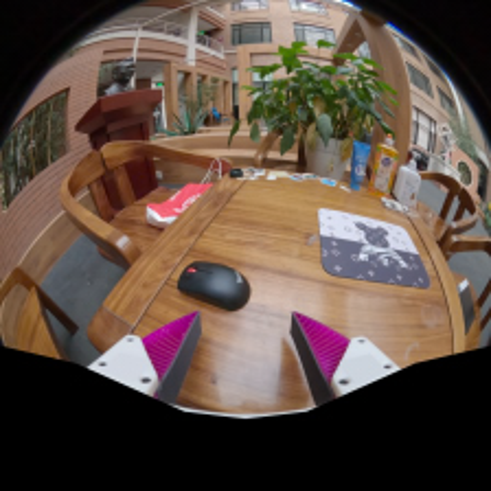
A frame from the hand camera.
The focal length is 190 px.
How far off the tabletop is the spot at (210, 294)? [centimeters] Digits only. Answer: 1.8
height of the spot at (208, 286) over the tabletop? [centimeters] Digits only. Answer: 2.3
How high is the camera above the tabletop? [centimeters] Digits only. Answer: 21.2
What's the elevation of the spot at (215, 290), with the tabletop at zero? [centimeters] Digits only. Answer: 2.2
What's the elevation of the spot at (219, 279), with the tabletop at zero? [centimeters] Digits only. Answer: 2.6
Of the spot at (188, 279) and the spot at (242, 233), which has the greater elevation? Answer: spot at (188, 279)
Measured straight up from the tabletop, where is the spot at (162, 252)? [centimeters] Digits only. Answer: 0.0
